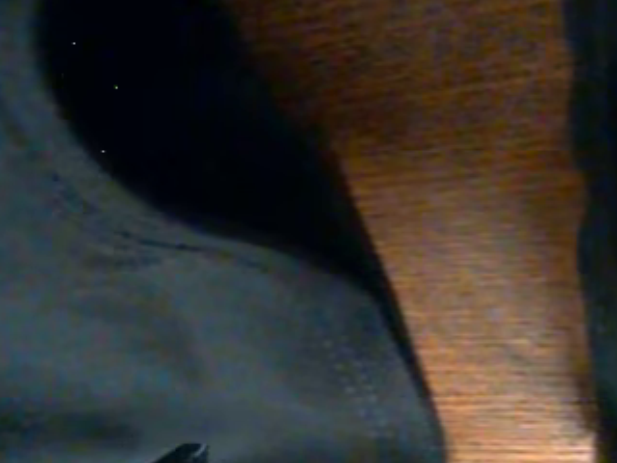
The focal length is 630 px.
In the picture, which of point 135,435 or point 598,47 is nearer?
point 598,47

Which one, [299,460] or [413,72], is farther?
[299,460]

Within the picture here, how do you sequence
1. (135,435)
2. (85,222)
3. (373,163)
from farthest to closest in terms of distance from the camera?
(135,435), (85,222), (373,163)

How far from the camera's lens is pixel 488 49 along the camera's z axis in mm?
74

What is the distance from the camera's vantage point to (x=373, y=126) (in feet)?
0.28

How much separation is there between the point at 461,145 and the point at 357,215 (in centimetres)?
1.9

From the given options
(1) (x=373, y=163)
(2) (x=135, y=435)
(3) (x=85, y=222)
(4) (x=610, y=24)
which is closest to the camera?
(4) (x=610, y=24)

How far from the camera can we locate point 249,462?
0.12 m

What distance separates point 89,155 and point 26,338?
4.4cm

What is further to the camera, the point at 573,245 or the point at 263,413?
the point at 263,413

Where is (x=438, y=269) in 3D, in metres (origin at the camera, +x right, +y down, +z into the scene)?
(0.020, 0.006, 0.092)

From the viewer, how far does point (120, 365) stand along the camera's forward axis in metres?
0.12

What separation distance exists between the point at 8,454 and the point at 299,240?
0.298 ft

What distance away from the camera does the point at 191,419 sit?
4.91 inches

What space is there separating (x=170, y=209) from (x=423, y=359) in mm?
47

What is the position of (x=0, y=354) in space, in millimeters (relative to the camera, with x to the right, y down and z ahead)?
(-58, 24, 131)

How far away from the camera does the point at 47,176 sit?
4.27 inches

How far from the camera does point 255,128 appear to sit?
0.302 ft

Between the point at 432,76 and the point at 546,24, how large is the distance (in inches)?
0.60

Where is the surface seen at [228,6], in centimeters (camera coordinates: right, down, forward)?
(-1.0, -2.9, 8.6)

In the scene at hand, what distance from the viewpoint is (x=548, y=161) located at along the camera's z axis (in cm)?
7.8

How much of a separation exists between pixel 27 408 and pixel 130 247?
0.165 feet

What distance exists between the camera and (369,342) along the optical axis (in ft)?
0.34
